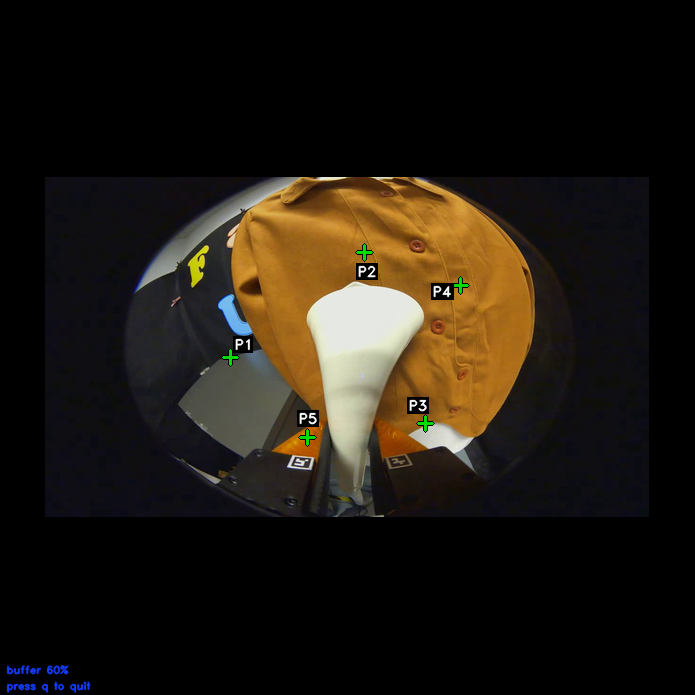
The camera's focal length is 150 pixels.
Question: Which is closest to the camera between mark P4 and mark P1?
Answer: Mark P4

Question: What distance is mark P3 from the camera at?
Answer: 209 mm

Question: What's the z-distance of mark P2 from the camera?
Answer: 120 mm

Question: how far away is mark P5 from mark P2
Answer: 195 mm

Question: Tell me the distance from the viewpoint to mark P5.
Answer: 99 mm

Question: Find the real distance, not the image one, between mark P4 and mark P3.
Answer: 234 mm

